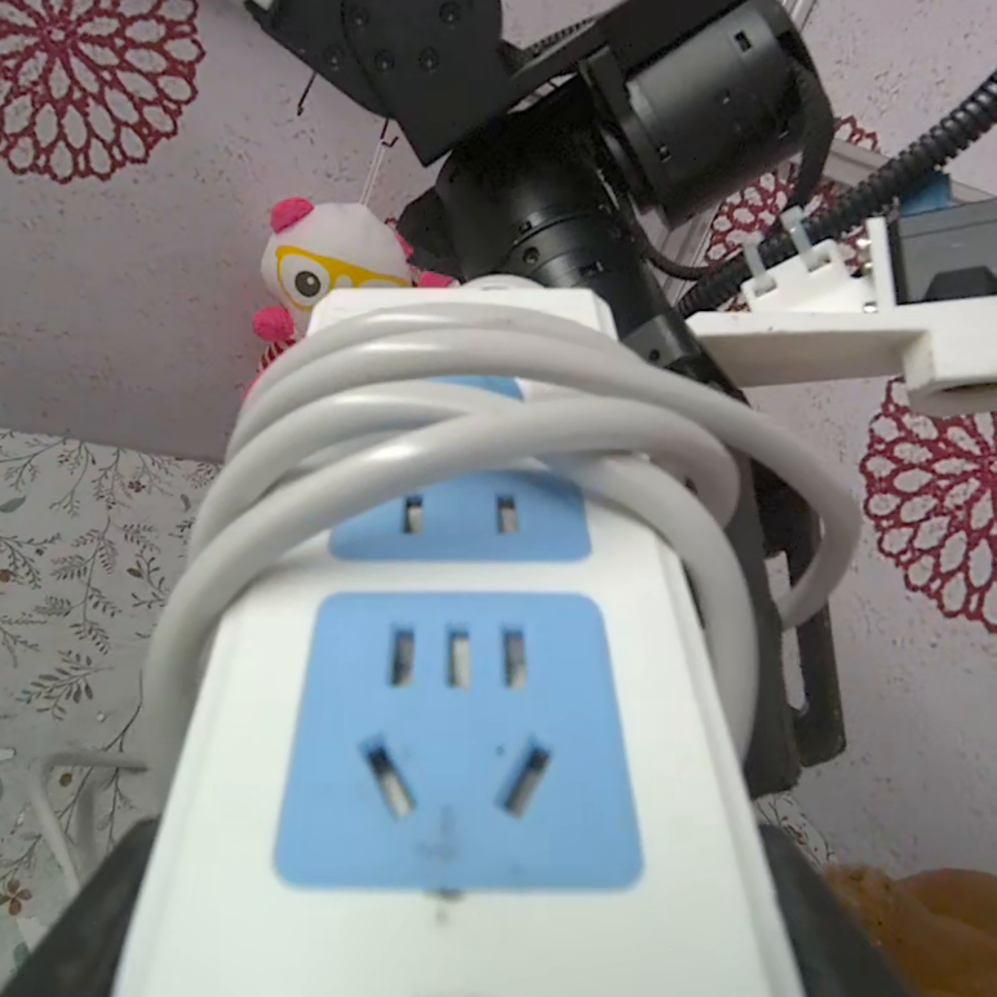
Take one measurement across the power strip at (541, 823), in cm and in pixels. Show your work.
Real size ≈ 5.3 cm
Edge pixels: (162, 823), (754, 823)
Size in the image = 754 - 162 = 592 px
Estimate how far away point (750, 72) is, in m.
0.268
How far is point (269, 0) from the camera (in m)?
0.269
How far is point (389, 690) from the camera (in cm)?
8.7
